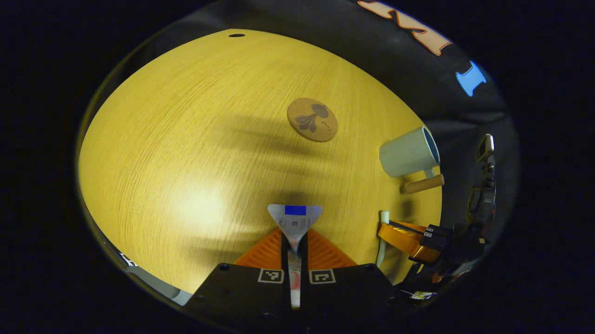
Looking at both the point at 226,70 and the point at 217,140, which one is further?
the point at 226,70

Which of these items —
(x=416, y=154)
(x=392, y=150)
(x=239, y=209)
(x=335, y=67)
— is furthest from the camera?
(x=335, y=67)

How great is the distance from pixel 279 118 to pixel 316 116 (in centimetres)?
5.7

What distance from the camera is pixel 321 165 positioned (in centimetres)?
19.1

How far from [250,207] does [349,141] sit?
0.184m

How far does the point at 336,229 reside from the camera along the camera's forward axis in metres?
0.172

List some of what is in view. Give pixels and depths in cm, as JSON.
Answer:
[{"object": "round wooden desktop", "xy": [186, 139], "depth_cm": 13.2}]

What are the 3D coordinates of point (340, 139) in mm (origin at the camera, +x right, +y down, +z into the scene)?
(67, -56, 218)

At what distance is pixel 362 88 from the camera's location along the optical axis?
0.321 metres

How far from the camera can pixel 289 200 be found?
160 mm

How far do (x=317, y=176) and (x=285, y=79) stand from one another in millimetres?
204

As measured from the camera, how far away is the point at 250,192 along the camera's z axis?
14.7 centimetres

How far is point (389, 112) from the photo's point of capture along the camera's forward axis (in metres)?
0.344

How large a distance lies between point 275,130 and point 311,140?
0.051 metres

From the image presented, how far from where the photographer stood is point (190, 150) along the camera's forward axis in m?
0.132

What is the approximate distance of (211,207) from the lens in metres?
0.127

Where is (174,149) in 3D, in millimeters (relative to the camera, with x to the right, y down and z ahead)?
(-138, -28, 123)

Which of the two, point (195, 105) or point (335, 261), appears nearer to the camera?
point (335, 261)
